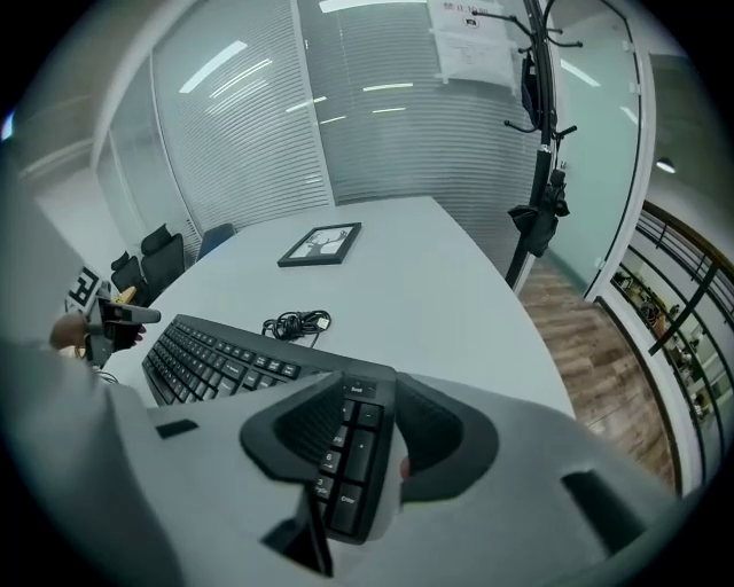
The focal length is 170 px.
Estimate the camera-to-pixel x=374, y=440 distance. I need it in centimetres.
~9.3cm
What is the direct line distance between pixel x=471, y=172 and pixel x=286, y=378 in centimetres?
~89.0cm
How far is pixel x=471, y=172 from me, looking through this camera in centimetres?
~58.8cm
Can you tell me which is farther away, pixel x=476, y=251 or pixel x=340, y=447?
pixel x=476, y=251
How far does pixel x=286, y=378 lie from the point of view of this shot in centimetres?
~13.4cm
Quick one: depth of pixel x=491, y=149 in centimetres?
~50.7cm
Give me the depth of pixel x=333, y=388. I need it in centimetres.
~9.2cm
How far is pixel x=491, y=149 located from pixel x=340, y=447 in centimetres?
~95.4cm
